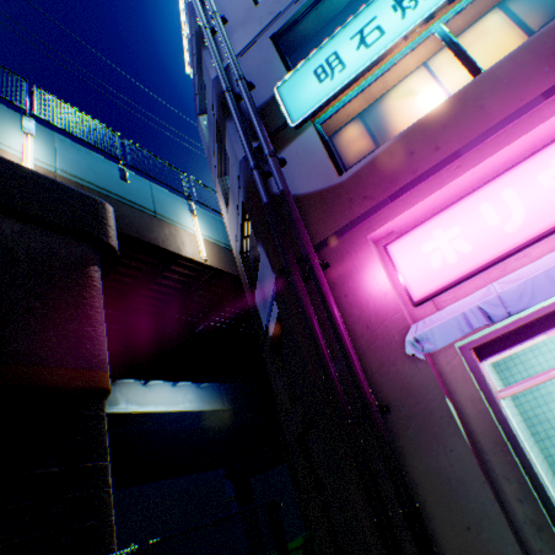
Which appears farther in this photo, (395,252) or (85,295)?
(85,295)

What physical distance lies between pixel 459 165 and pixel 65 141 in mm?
9714

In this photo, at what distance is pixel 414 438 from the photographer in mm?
5183

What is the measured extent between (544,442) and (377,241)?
4906 mm

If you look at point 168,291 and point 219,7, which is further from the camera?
point 168,291

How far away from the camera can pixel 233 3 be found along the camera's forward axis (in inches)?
419

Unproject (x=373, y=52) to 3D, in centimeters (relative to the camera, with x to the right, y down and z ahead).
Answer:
(181, -419, 719)

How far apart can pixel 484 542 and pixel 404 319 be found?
284cm

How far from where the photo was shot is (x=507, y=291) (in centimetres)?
441

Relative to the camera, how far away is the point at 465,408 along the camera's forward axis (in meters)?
5.14

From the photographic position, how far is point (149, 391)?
64.4ft

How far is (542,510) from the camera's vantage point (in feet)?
14.4

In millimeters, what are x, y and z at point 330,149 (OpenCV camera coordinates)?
(1142, -2680, 8145)

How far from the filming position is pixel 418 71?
24.1ft

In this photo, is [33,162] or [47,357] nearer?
[47,357]

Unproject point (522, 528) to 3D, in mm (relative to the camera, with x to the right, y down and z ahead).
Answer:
(2932, 2997, 4458)

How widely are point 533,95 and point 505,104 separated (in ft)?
1.20

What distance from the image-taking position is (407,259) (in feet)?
19.6

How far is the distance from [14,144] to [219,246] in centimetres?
633

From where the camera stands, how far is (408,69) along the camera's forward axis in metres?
7.45

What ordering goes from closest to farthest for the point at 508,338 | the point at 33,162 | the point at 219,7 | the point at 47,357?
1. the point at 508,338
2. the point at 47,357
3. the point at 33,162
4. the point at 219,7

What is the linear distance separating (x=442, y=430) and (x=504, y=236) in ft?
9.05

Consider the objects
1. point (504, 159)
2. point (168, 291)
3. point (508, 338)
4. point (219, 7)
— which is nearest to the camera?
point (508, 338)
